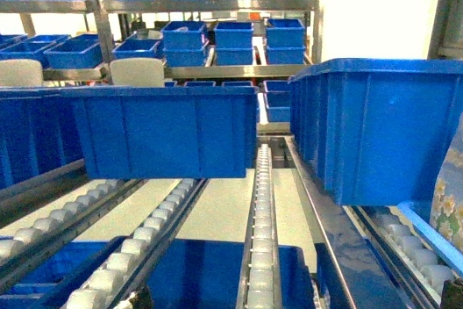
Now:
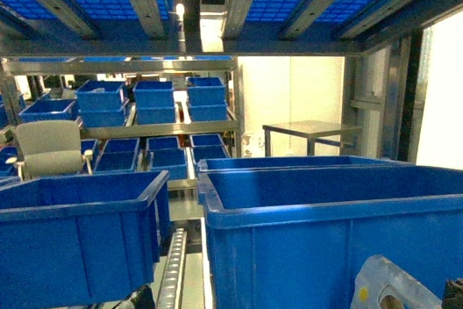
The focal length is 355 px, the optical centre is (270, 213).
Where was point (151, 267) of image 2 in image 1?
[251, 153]
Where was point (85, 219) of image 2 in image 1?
[202, 101]
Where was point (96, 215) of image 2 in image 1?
[213, 97]
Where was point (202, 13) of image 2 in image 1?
out of view
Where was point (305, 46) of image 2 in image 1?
out of view
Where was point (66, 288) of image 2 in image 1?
[182, 161]
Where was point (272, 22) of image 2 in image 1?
out of view
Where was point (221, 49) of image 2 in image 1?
out of view
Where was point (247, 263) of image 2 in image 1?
[360, 109]
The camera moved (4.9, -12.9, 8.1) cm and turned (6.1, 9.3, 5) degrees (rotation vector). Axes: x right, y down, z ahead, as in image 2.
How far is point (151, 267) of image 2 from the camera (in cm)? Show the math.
Match in image 1: (251, 153)
Lens distortion: small
Without the rotation = (251, 153) rotated by (-6.1, -9.3, -5) degrees = (189, 195)
Parallax in y = 195 − 267 = -72 px
Pixels from centre = 195 − 213 = -18 px
Depth = (focal length × move down − pixels from centre × move ahead) ÷ parallax = (355 × (-12.9) − (-18) × 8.1) ÷ (-72) = (-4579.5 − (-145.8)) ÷ (-72) = -4433.7 ÷ (-72) = 61.6 cm
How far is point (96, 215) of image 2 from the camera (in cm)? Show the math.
Match in image 1: (213, 97)
Lens distortion: small
Without the rotation = (213, 97) rotated by (-6.1, -9.3, -5) degrees = (146, 142)
Parallax in y = 142 − 215 = -73 px
Pixels from centre = 142 − 213 = -71 px
Depth = (focal length × move down − pixels from centre × move ahead) ÷ parallax = (355 × (-12.9) − (-71) × 8.1) ÷ (-73) = (-4579.5 − (-575.1)) ÷ (-73) = -4004.4 ÷ (-73) = 54.9 cm
